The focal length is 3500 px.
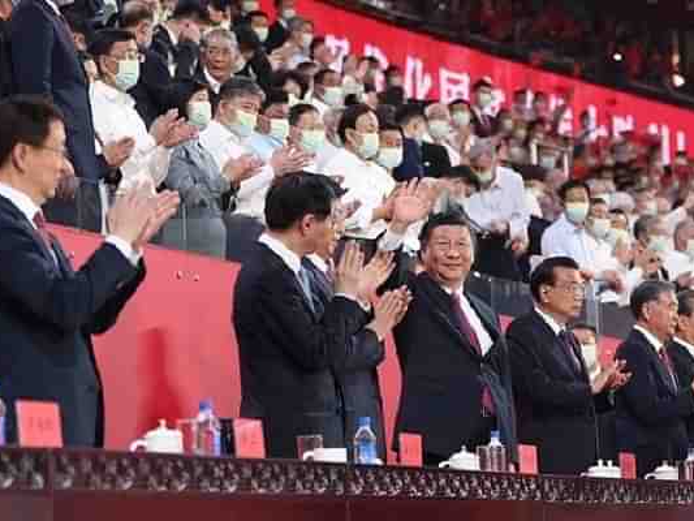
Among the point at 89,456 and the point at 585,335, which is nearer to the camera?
the point at 89,456

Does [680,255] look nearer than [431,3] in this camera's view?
Yes

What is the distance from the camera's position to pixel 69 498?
5913mm

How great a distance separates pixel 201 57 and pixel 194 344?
592cm

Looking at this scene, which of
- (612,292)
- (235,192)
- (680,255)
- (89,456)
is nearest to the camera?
(89,456)

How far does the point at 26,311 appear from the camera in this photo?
6904 mm

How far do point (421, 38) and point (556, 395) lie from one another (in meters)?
16.8

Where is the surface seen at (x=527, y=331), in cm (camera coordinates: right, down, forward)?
(56, 22, 1092)

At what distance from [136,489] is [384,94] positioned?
15575 mm

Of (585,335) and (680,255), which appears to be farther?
(680,255)

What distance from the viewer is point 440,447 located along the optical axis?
32.3ft

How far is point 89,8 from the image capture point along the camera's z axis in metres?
15.0

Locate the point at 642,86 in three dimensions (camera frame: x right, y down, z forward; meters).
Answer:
(2.77, -1.63, 32.77)

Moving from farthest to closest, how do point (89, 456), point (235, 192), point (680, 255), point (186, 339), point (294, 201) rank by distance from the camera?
1. point (680, 255)
2. point (235, 192)
3. point (186, 339)
4. point (294, 201)
5. point (89, 456)

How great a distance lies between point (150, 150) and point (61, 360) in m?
4.76

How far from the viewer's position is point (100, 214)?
9.61 metres

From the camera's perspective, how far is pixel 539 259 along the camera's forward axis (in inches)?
712

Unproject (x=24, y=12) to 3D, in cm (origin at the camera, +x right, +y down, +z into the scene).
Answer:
(-87, -67, 944)

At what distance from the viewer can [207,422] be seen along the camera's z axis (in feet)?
23.2

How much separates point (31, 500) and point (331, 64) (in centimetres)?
1628

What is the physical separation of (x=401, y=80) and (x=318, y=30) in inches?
41.1

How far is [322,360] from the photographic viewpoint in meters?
8.41

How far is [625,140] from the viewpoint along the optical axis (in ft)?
96.8
